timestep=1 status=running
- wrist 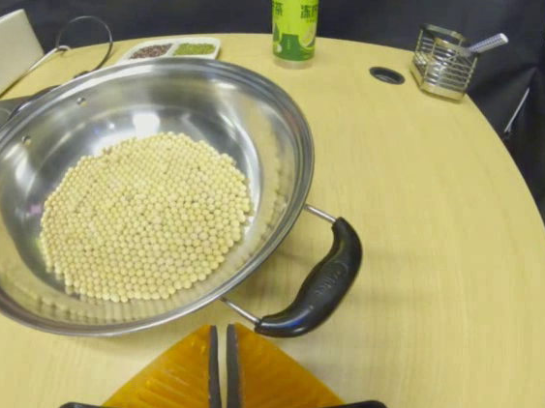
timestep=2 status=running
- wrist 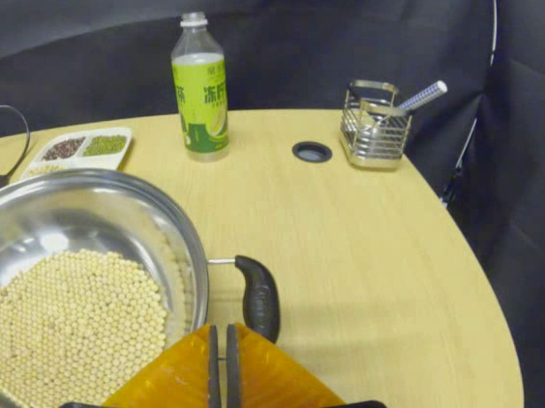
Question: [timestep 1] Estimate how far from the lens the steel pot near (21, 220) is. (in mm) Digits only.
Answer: 195

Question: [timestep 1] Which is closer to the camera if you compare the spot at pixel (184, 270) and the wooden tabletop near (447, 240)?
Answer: spot at pixel (184, 270)

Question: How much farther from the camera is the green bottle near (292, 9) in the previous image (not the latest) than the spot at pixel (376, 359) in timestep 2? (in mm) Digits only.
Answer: 129

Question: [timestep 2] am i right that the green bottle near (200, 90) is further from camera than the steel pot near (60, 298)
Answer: yes

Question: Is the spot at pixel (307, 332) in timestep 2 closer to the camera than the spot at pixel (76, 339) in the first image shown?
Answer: no

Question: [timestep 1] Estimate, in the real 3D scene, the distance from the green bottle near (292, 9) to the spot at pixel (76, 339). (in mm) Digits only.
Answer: 461

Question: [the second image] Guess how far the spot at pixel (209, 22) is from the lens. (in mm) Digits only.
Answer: 503

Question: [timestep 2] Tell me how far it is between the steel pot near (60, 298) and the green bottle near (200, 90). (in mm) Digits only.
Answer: 286

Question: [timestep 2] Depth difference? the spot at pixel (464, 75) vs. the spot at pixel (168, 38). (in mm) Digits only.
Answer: 103

